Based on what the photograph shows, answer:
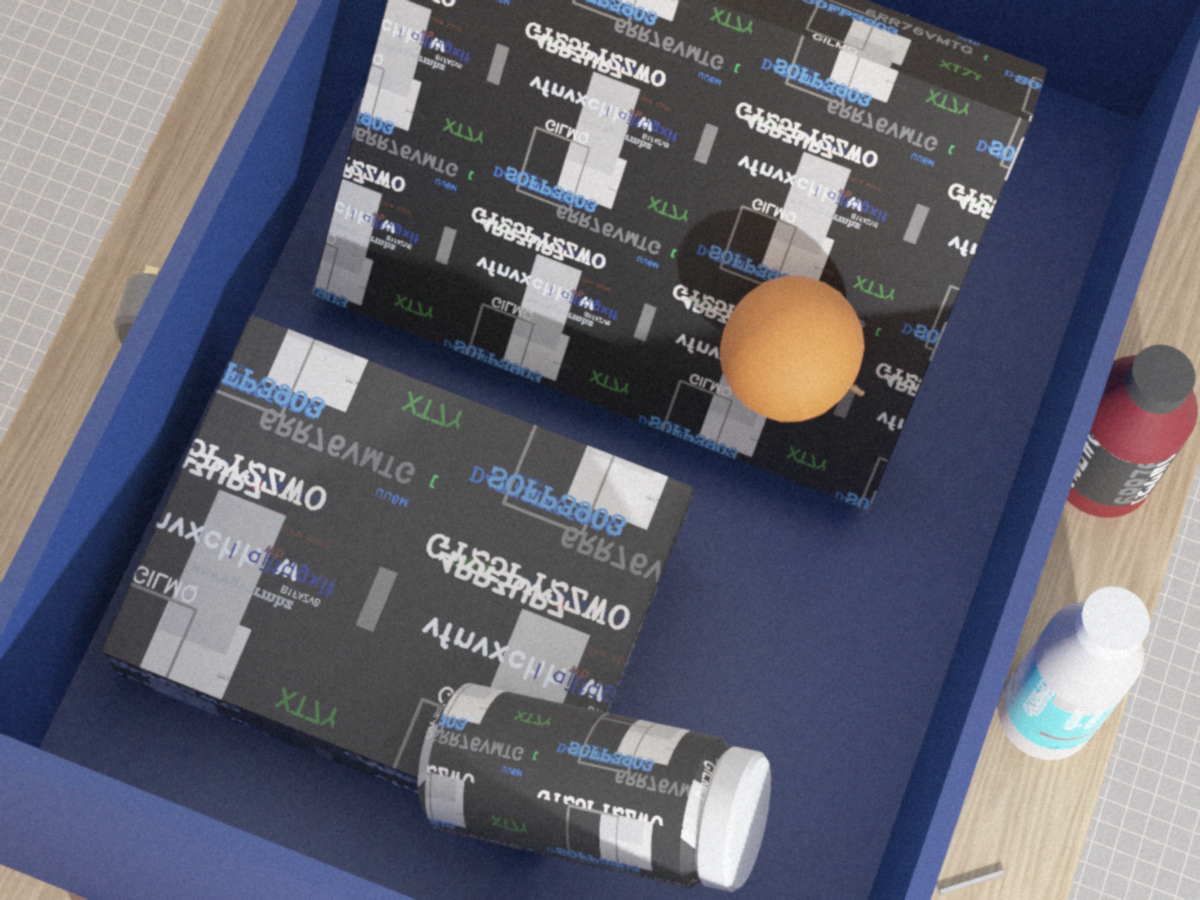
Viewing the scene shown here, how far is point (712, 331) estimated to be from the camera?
1.376m

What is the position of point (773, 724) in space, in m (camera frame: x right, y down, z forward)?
(0.082, 0.130, 1.387)

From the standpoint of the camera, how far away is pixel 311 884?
1162 mm

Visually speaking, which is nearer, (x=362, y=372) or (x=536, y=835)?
(x=536, y=835)

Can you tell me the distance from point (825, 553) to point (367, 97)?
31.2 centimetres

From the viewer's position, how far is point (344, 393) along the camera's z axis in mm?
1339

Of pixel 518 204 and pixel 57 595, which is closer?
pixel 57 595

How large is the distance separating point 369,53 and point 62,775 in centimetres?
47.0

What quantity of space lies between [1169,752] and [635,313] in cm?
95.3

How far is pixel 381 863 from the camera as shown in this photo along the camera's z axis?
1.340 metres

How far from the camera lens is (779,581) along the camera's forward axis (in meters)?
1.417

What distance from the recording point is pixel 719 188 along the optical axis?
4.378 ft

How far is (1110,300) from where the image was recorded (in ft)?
4.289

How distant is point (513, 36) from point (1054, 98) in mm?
358

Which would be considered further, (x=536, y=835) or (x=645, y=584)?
(x=645, y=584)

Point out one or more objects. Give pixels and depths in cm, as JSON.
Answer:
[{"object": "box", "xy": [385, 558], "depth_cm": 132.0}]

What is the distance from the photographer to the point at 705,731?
1382 mm

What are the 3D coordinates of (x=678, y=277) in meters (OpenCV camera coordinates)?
(0.037, -0.080, 1.365)
